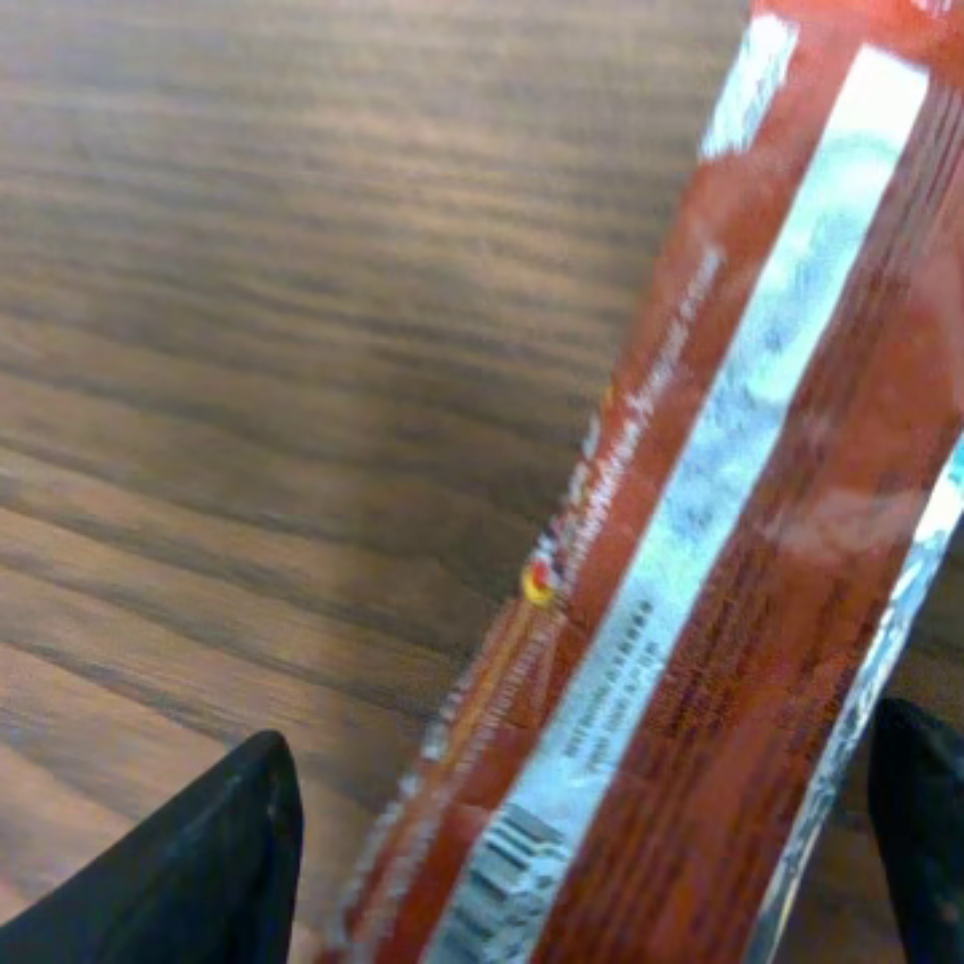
- Sideways distance, fingertips to the packet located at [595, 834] (centimeters)?
= right: 0.4
